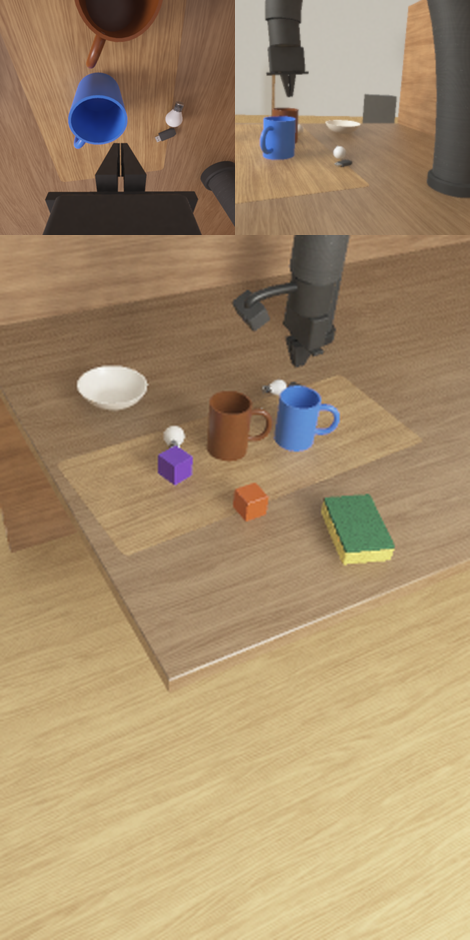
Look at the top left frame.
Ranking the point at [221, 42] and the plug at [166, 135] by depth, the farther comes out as the plug at [166, 135].
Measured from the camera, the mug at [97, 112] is 26.0 cm away.
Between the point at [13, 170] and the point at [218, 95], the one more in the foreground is the point at [218, 95].
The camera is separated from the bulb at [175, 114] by 25.9 cm.
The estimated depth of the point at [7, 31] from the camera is 19.5 cm.
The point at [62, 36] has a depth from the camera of 20.3 cm.
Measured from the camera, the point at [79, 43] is 21.0 cm away.
